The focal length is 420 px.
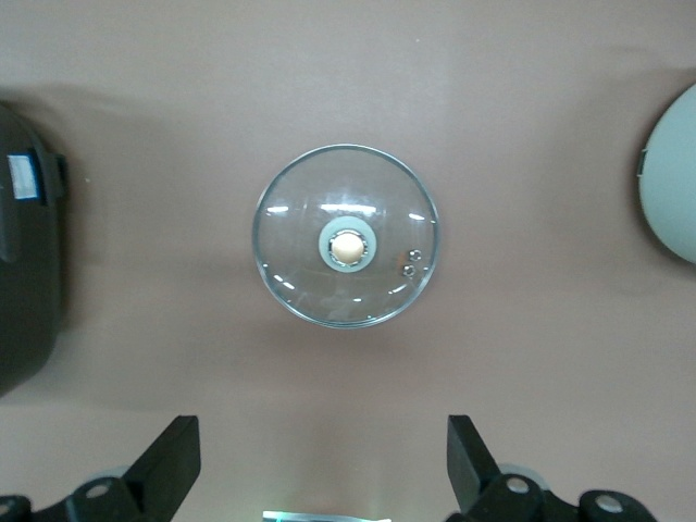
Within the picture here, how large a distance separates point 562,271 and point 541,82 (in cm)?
24.2

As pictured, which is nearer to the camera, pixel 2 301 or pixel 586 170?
pixel 2 301

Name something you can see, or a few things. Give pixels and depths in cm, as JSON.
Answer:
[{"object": "lid", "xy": [345, 235], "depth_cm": 48.6}]

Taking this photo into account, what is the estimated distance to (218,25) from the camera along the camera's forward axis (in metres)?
0.488

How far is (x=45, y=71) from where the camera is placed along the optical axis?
0.494 metres

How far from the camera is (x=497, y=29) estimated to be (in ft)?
1.623

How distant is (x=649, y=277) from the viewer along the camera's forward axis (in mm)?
564

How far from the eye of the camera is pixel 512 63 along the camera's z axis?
19.81 inches

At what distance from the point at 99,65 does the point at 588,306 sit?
69.1cm

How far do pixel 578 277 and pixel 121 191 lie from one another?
1.981 ft

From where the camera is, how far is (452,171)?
52.9 cm

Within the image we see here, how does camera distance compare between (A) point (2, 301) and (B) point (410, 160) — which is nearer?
(A) point (2, 301)

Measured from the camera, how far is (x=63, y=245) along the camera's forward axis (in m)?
0.538

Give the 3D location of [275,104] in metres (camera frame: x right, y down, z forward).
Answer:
(-0.092, -0.194, 0.508)

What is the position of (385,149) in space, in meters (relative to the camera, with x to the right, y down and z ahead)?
(0.042, -0.144, 0.522)

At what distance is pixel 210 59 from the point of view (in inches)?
19.50

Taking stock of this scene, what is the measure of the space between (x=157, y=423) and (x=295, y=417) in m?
0.197

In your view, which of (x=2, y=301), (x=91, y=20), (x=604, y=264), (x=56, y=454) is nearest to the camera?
(x=2, y=301)
